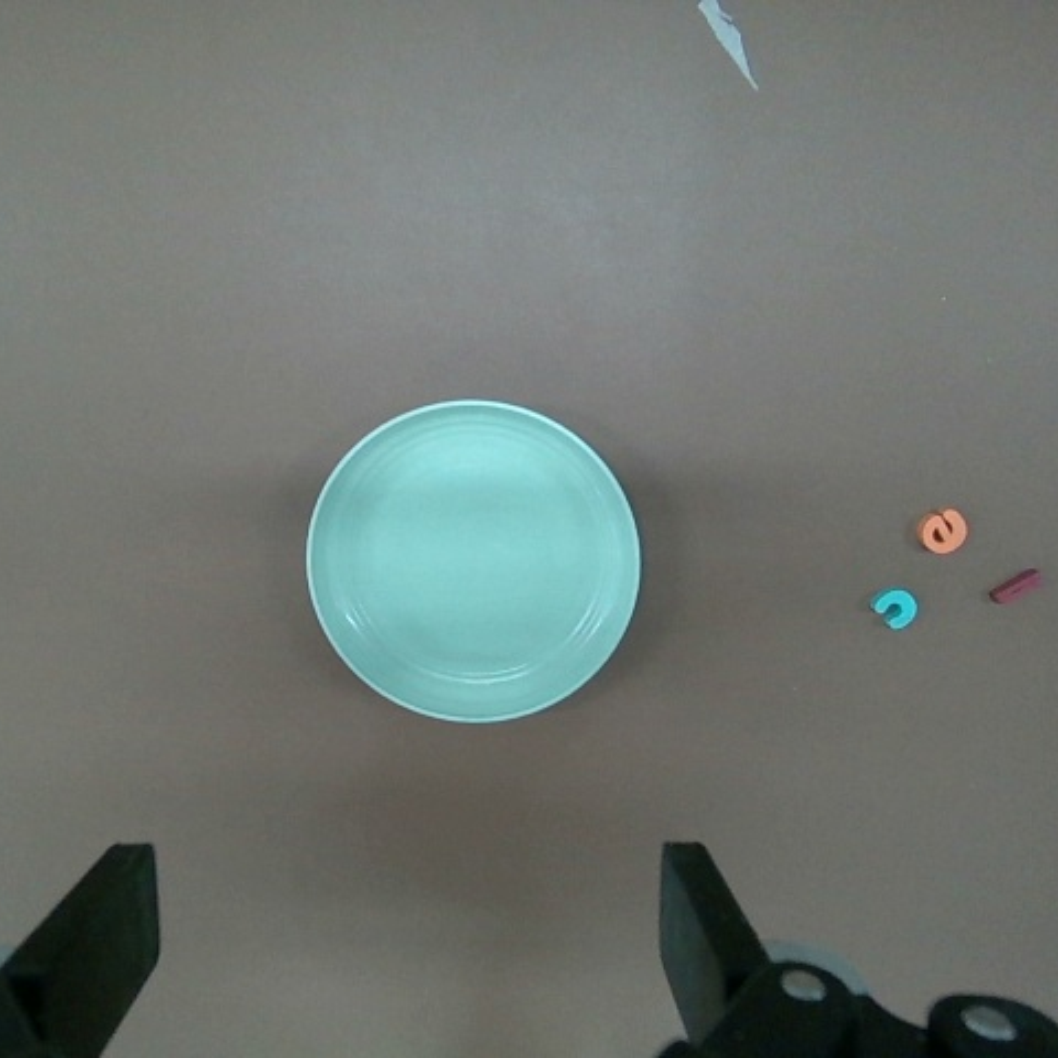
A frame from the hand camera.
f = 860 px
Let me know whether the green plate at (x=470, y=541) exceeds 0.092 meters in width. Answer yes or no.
Yes
